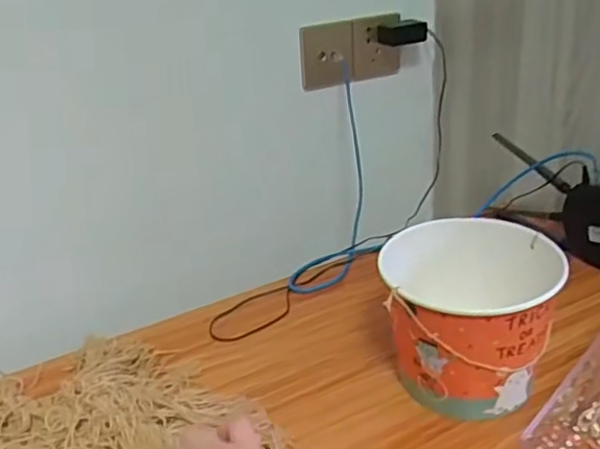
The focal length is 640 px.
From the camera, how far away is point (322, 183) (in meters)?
1.04

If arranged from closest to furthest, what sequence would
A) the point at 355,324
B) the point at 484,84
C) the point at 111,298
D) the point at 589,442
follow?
the point at 589,442
the point at 355,324
the point at 484,84
the point at 111,298

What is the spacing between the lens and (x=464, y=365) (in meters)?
0.55

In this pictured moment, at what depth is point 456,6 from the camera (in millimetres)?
963

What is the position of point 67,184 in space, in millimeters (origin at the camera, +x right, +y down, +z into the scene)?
(-369, -64, 1019)

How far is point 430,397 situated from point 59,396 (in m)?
0.34

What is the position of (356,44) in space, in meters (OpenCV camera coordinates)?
(0.086, -0.273, 0.970)

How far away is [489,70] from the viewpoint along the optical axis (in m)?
0.94

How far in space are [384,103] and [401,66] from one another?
0.217ft

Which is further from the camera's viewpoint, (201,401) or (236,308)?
(236,308)

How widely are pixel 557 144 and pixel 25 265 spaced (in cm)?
81.0

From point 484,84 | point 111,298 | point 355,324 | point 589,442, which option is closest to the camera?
point 589,442

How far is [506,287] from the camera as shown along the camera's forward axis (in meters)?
0.62

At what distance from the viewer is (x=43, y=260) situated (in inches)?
40.18

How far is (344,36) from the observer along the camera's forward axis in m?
0.96

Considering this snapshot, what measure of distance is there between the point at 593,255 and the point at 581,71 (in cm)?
22.4

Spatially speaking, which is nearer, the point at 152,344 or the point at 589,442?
the point at 589,442

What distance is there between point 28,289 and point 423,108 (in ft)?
2.25

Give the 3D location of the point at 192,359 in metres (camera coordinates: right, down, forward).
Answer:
(-0.117, 0.148, 0.701)

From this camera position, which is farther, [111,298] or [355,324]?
[111,298]

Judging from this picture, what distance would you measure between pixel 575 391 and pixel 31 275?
0.80 meters

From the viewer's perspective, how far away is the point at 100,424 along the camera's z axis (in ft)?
1.75

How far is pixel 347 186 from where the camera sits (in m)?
1.03
